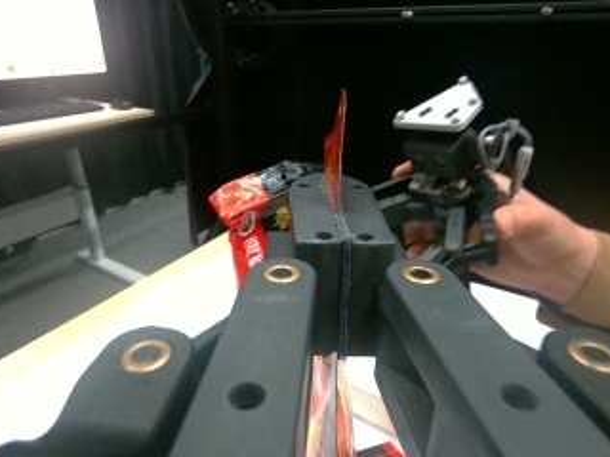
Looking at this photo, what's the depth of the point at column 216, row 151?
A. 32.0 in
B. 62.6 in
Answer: B
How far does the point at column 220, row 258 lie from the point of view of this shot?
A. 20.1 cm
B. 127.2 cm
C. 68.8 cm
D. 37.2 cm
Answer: C
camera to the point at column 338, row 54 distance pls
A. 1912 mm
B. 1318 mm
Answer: B
